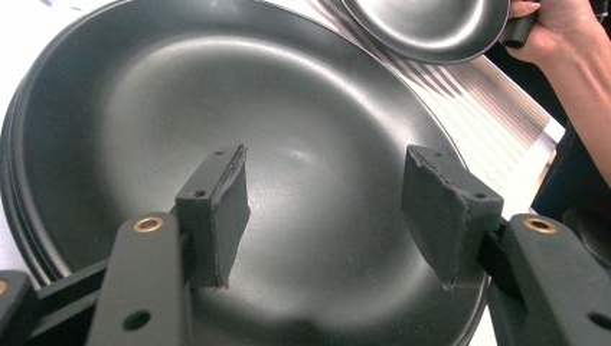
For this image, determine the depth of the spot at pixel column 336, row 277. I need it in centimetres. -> Estimated at 13.4 cm.
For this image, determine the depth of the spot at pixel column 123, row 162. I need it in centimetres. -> Estimated at 11.8 cm.
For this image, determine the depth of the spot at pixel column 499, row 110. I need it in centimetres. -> Estimated at 37.3 cm.
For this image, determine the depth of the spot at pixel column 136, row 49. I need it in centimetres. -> Estimated at 14.6 cm.
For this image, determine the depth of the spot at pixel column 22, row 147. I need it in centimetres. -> Estimated at 9.0 cm.
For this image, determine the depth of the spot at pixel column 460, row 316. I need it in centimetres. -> Estimated at 12.1 cm.
